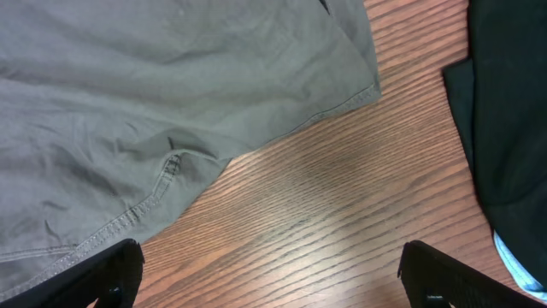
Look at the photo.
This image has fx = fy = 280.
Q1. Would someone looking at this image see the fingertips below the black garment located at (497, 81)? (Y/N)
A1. Y

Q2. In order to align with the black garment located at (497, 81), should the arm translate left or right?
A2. Right

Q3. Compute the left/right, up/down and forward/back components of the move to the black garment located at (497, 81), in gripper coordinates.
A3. Right by 6.6 inches, up by 1.4 inches, forward by 5.4 inches

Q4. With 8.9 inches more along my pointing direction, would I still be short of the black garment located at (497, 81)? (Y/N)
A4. N

